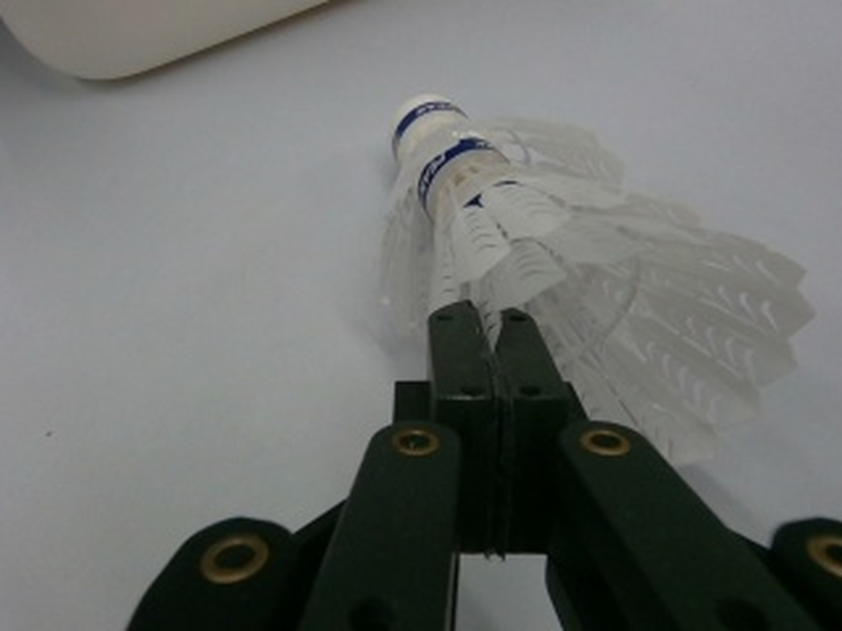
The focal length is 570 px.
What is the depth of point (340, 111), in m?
0.209
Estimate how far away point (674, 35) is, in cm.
23.4
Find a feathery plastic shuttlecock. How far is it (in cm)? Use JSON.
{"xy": [640, 353], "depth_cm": 10.8}
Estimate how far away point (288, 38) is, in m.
0.239
